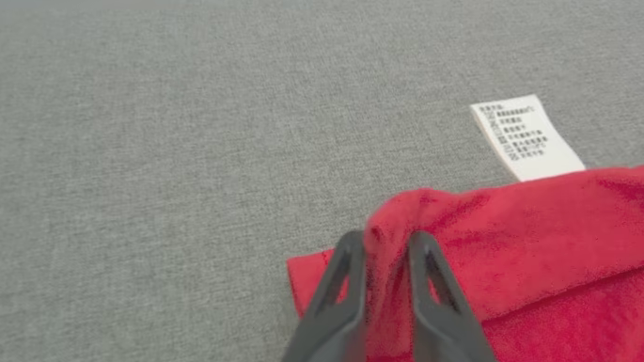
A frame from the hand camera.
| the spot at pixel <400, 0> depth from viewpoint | 30.1 cm |
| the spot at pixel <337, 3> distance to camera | 30.3 cm |
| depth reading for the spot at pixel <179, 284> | 17.6 cm |
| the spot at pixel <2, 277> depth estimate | 18.4 cm |
